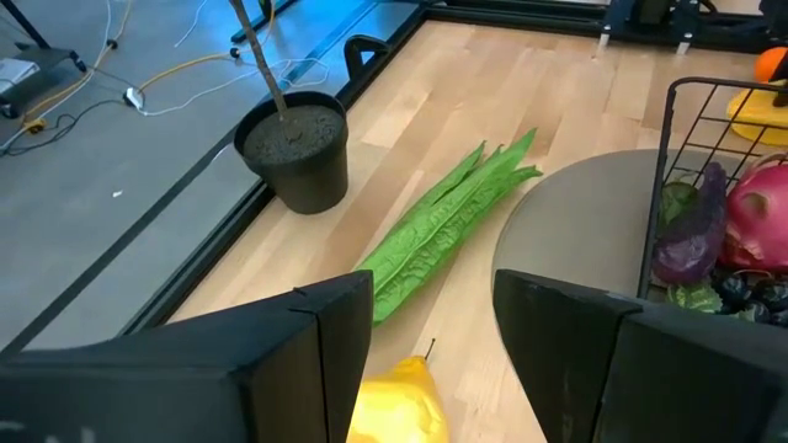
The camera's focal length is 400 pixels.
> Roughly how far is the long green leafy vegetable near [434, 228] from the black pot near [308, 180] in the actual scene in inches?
about 6.1 inches
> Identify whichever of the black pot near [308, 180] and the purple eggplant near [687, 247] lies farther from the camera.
the black pot
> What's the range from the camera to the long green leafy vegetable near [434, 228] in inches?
about 15.6 inches
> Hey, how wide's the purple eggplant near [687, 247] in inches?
about 1.6 inches
